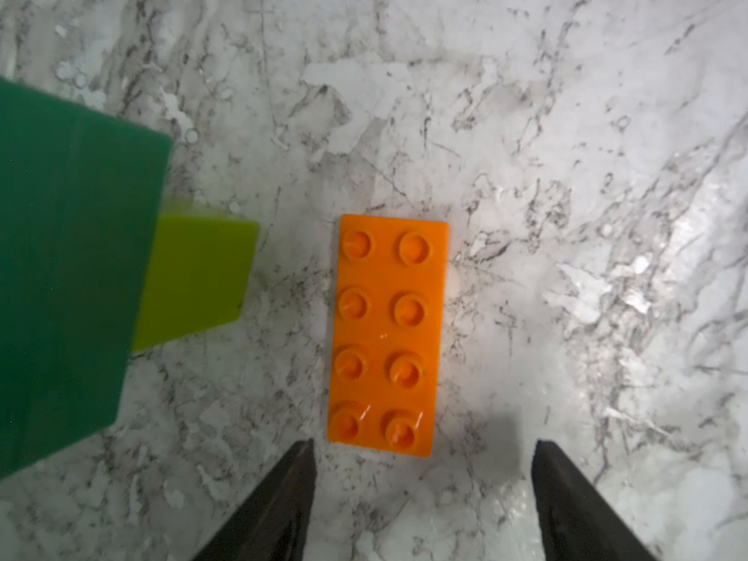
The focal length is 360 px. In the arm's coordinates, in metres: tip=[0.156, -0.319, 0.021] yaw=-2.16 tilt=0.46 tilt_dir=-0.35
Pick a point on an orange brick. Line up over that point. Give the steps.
Orange brick: at (393, 253)
Where the gripper would land: (419, 448)
Error right in the picture ~ -0.006 m
Error up in the picture ~ 0.051 m
Picture right, in the arm's axes = (cos(yaw), sin(yaw)) = (cos(-2.16), sin(-2.16)) = (-0.556, -0.831)
Picture up, in the arm's axes = (-sin(yaw), cos(yaw)) = (0.831, -0.556)
Move = error right * picture right + error up * picture up = -0.006 * (-0.556, -0.831) + 0.051 * (0.831, -0.556) = (0.046, -0.023) m
Target = tip + move = (0.156, -0.319) + (0.046, -0.023) = (0.202, -0.342) m
Length of the move = sqrt(0.046**2 + (-0.023)**2) = 0.051 m
Lined up before moving (within 0.02 m)? 0.051 >= 0.02, so no
